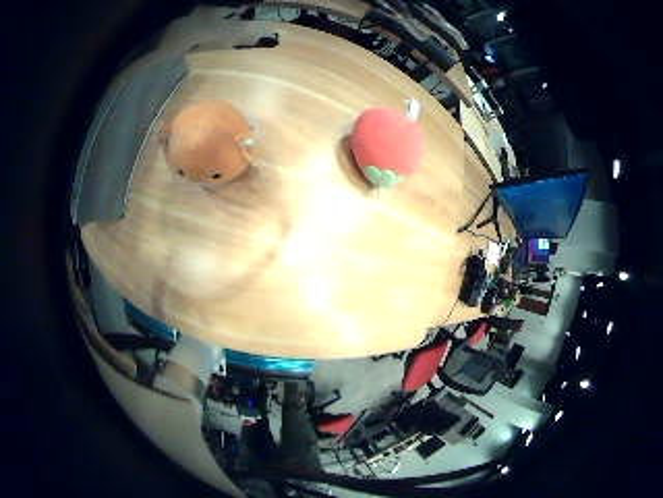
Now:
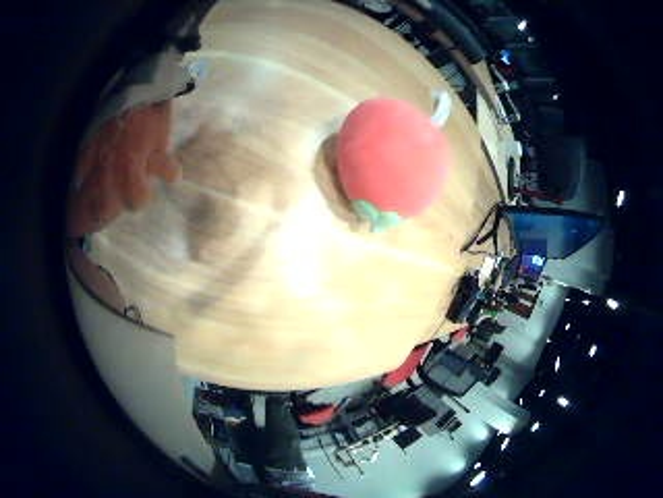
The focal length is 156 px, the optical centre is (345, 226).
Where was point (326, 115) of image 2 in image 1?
[338, 122]
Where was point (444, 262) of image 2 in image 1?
[444, 233]
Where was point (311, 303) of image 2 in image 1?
[338, 253]
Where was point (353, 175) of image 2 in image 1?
[363, 150]
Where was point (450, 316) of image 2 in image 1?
[462, 297]
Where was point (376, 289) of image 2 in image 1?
[387, 246]
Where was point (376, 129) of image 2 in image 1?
[373, 123]
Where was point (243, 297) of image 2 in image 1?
[285, 245]
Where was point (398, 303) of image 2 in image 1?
[409, 265]
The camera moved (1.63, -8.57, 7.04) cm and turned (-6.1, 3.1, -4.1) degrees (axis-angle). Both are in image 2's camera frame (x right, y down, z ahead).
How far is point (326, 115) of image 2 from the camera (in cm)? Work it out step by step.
Same point in image 1: (338, 122)
Lens distortion: too large to triangulate
Estimated depth ≈ 15.5 cm
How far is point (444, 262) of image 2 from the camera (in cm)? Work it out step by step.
Same point in image 1: (444, 233)
Lens distortion: too large to triangulate
Estimated depth ≈ 31.1 cm
